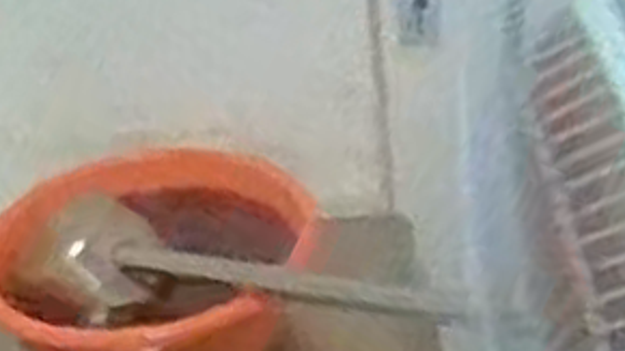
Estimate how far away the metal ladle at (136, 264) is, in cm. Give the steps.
Opposite edges: (57, 215), (452, 324)
Actual span: about 34.1 cm
Span in the image = sqrt((452 - 57)^2 + (324 - 215)^2) = 410 px
Focal length: about 1450 px
Depth = focal length * actual span / span in the image = 1450 * 34.1 / 410 = 120.6 cm
